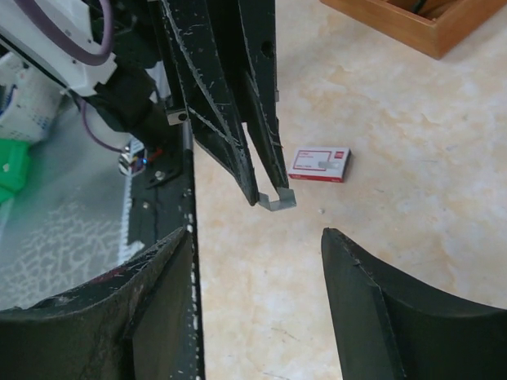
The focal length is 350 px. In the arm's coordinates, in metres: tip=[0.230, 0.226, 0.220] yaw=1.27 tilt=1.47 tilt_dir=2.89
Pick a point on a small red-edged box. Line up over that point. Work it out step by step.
Small red-edged box: pixel (319, 164)
Spot straight below the gripper: (367, 331)
Gap right in the picture ~ -0.023 m
Gap up in the picture ~ 0.181 m
Picture right, in the arm's axes = (cos(yaw), sin(yaw)) = (cos(1.27), sin(1.27)) = (0.296, 0.955)
Picture up, in the arm's axes = (-sin(yaw), cos(yaw)) = (-0.955, 0.296)
Move = gap right * picture right + gap up * picture up = -0.023 * (0.296, 0.955) + 0.181 * (-0.955, 0.296) = (-0.180, 0.032) m
Goal = tip + move = (0.230, 0.226) + (-0.180, 0.032) = (0.050, 0.258) m
Distance to move = sqrt((-0.180)**2 + 0.032**2) = 0.183 m
Lined up before moving (within 0.02 m)? 0.183 >= 0.02, so no
